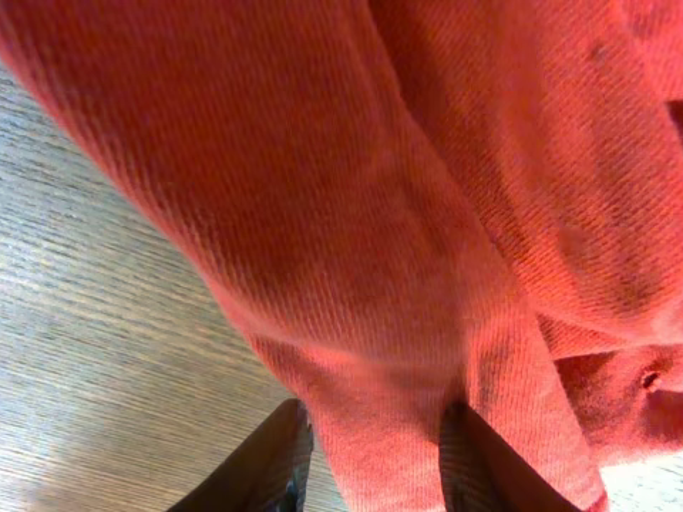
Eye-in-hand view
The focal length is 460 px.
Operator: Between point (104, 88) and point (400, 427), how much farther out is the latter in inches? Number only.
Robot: 1.1
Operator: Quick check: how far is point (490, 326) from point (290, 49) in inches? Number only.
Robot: 2.7
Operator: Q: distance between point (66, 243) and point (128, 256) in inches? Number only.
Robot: 0.6
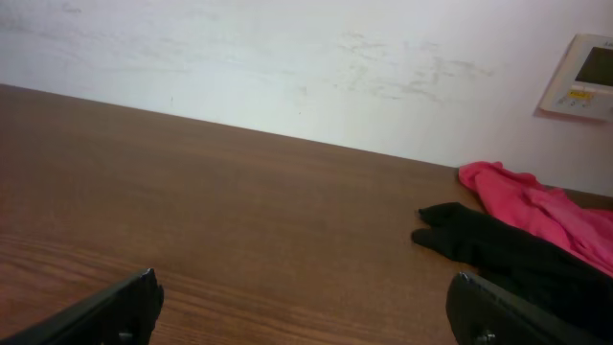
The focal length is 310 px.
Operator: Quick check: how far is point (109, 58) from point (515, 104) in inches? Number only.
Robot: 30.3
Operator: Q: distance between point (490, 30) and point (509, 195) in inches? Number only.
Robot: 10.5
